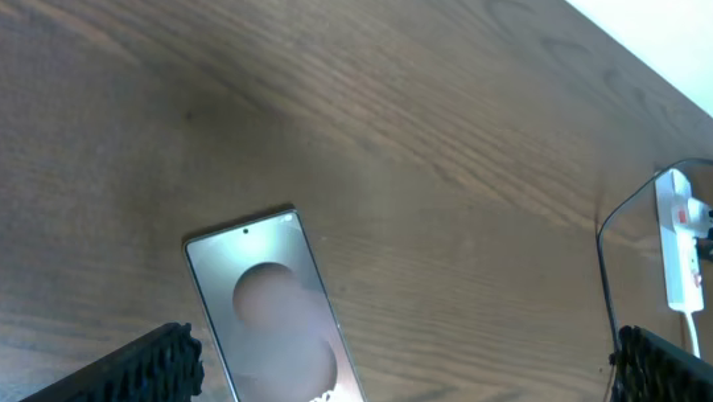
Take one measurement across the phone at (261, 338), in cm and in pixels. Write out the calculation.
True span: about 7.7 cm
Edges: (218, 354), (333, 314)
Span in the image = sqrt((333 - 218)^2 + (354 - 314)^2) = 122 px
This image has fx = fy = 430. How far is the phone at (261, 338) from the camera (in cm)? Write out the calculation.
Distance from the camera = focal length * true span / span in the image = 430 * 7.7 / 122 = 27.1 cm
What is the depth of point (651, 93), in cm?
72.3
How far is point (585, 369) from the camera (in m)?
0.459
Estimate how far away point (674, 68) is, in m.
0.744
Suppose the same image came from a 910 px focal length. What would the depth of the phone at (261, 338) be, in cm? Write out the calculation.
Distance from the camera = focal length * true span / span in the image = 910 * 7.7 / 122 = 57.4 cm
